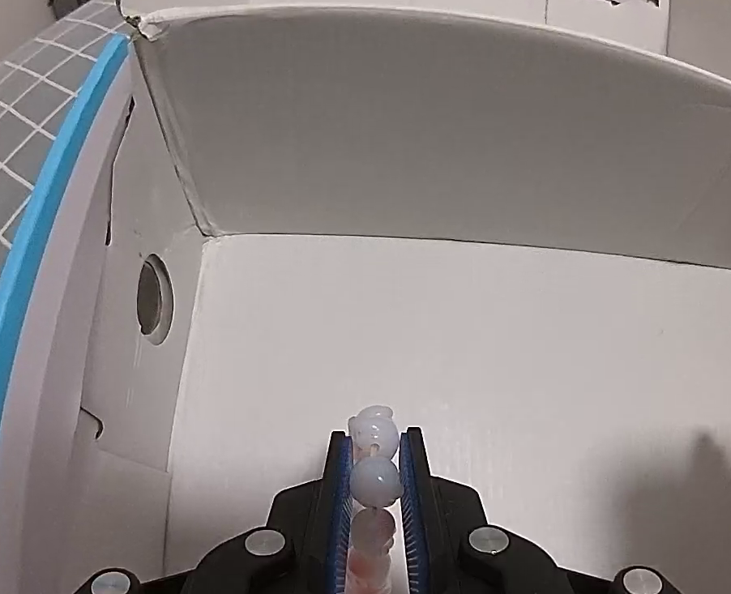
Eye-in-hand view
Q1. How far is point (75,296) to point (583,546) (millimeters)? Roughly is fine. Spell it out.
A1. two hundred three millimetres

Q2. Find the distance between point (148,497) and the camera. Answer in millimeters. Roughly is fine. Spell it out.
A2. one hundred fifty-eight millimetres

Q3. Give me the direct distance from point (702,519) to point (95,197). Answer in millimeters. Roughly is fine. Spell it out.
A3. two hundred seventy-two millimetres

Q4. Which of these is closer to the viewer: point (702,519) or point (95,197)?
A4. point (95,197)

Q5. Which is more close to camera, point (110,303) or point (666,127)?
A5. point (110,303)

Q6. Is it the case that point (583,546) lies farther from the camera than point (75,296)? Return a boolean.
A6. true

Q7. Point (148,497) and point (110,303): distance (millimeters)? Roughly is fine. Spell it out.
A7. seventy-four millimetres

